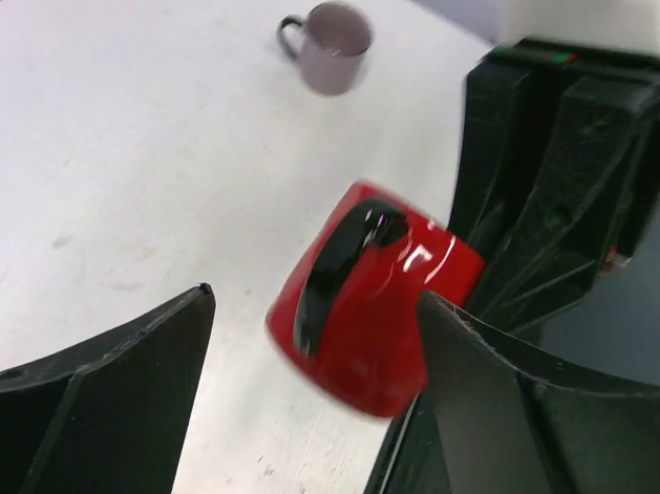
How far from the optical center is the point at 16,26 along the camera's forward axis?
0.532 metres

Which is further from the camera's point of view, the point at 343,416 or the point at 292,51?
the point at 292,51

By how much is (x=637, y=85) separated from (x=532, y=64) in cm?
3.4

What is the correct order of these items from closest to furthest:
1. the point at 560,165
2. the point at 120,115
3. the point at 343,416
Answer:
the point at 560,165, the point at 343,416, the point at 120,115

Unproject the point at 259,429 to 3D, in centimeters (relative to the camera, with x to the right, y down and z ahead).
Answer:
(-7.8, 20.2, 45.3)

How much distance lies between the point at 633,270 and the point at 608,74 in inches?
25.07

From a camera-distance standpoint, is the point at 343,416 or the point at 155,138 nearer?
the point at 343,416

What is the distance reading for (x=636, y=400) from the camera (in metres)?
0.043

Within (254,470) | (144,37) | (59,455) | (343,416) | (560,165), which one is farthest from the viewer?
(144,37)

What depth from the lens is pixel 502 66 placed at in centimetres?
15.2

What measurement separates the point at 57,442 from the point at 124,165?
0.509 metres

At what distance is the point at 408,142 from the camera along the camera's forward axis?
610mm

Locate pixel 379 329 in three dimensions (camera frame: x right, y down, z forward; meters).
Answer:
(0.019, 0.033, 0.162)

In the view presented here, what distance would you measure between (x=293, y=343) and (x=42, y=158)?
48.5 cm

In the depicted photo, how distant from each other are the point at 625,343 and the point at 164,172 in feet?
2.242

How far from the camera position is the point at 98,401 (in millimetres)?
77

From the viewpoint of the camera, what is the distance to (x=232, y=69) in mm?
583

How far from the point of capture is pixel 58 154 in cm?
49.5

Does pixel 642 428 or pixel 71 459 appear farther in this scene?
pixel 71 459

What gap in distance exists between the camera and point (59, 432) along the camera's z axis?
0.067 meters

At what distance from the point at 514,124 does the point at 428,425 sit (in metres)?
0.431

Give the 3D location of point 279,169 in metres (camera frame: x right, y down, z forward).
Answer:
(-0.068, -0.104, 0.553)

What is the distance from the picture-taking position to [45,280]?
0.451 m
